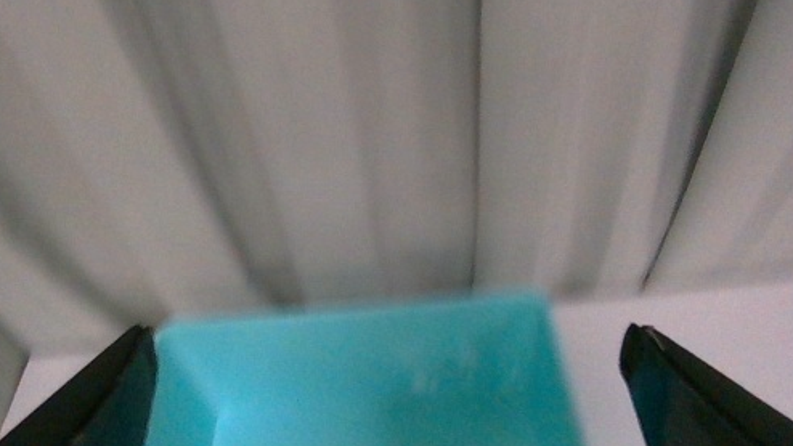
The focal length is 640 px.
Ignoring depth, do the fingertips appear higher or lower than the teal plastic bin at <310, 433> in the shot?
In the shot, the fingertips appear higher than the teal plastic bin at <310, 433>.
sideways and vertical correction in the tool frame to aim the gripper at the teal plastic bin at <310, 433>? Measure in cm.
Move the gripper 1.6cm left and 26.5cm down.
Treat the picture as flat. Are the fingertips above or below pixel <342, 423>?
The fingertips appear above pixel <342, 423> in the picture.
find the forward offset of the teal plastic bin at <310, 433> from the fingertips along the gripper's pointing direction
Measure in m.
Still 0.199m.
